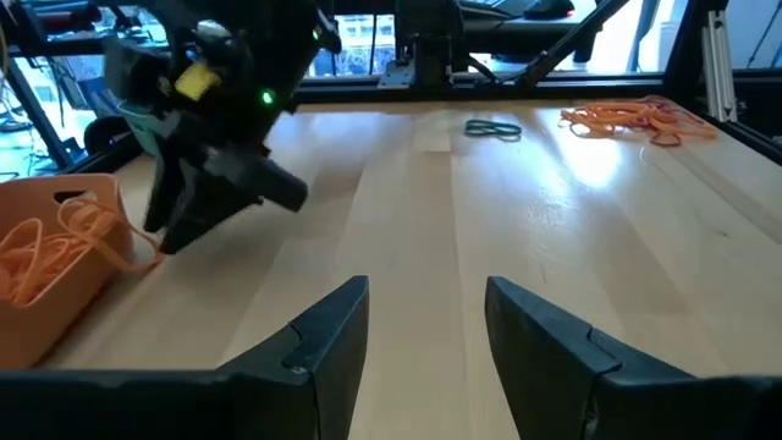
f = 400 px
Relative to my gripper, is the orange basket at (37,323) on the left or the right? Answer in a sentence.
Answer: Horizontally, the orange basket is offset from the gripper to the left.
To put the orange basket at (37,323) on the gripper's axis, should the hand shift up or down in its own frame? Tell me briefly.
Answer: Move the gripper down.
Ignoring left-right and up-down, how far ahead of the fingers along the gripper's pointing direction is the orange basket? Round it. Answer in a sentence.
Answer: The axial distance from the jaws to the orange basket is 0.09 meters.
